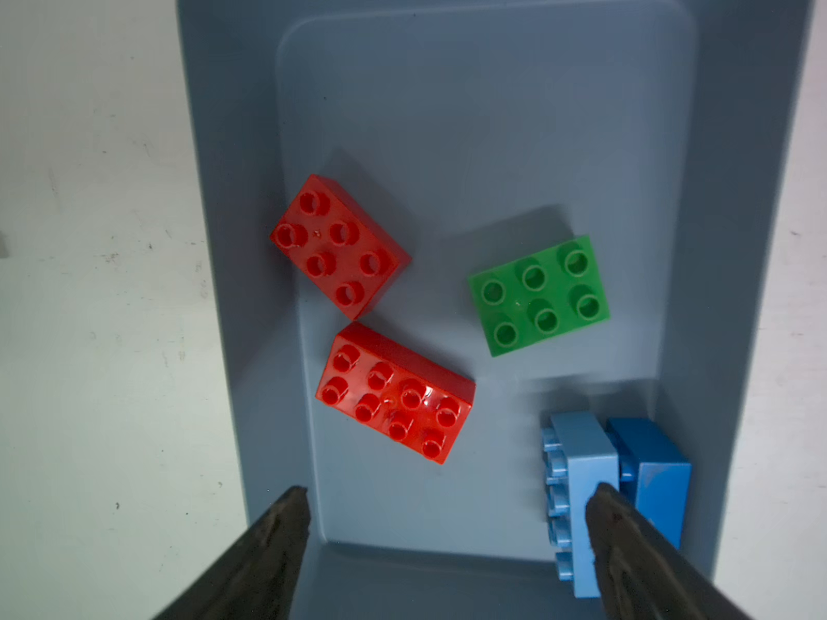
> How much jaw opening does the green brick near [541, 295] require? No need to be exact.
0.03 meters.
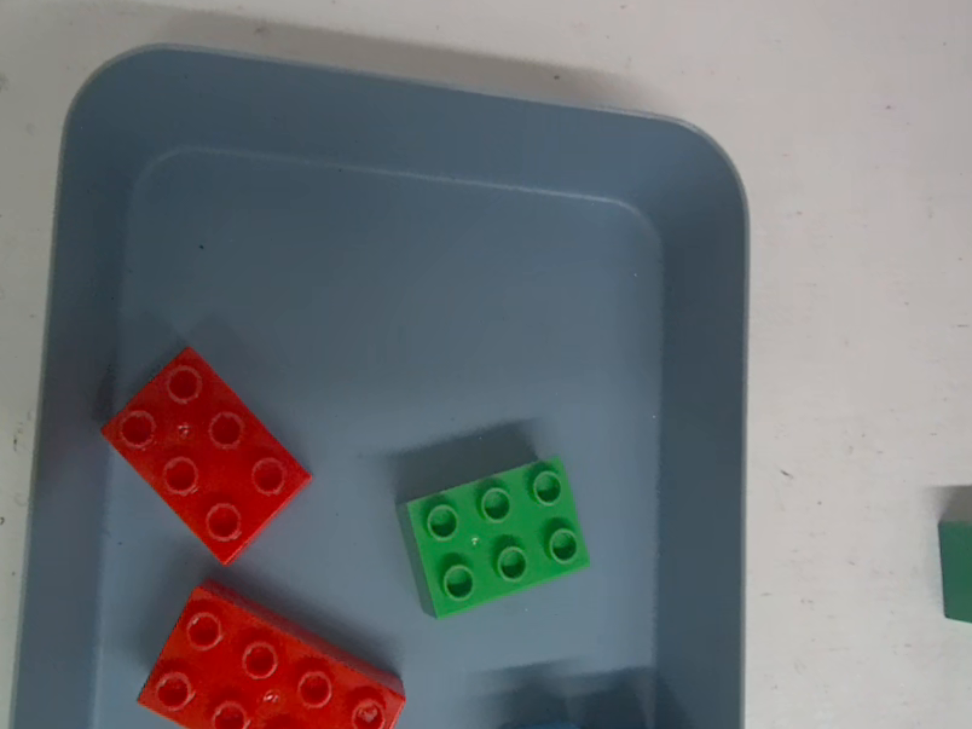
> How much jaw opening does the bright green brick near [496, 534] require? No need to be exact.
0.03 meters.
